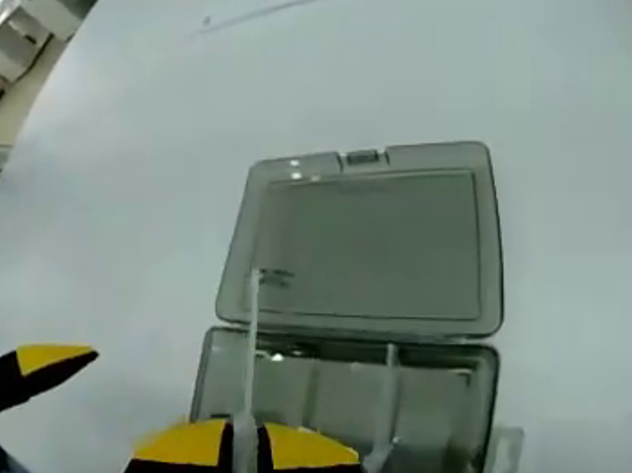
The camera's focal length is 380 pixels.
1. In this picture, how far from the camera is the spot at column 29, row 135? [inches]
It's roughly 21.9 in from the lens.
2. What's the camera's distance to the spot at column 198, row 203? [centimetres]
31.5 cm, roughly.
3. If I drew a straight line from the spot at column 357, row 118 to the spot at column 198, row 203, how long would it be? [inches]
Roughly 5.9 in.
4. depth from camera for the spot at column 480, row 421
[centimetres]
Close to 18.1 cm.
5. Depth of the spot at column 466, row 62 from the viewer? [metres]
About 0.277 m.
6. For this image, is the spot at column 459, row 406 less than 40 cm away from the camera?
yes
